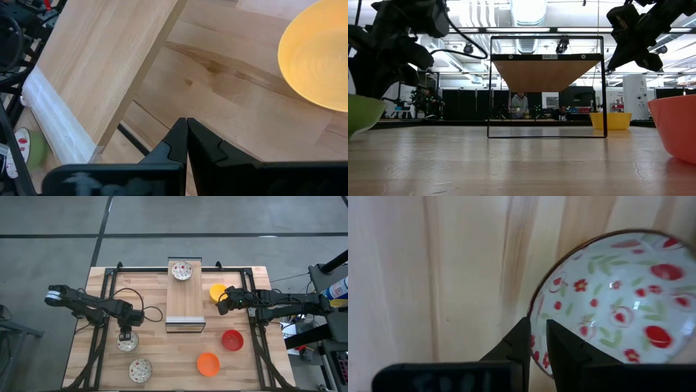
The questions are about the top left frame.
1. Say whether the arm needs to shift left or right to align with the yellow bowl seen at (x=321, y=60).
Right.
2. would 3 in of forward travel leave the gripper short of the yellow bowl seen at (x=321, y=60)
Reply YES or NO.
YES.
